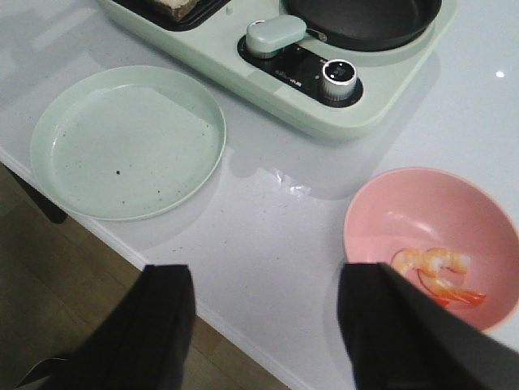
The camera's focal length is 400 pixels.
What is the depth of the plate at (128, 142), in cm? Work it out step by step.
Real size ≈ 18.2 cm
Edge pixels: (31, 143), (224, 143)
Size in the image = 224 - 31 = 193 px
Distance = focal length × real size / size in the image = 400 × 18.2 / 193 = 37.7 cm
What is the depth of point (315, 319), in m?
0.326
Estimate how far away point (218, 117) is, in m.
0.405
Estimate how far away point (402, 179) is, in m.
0.334
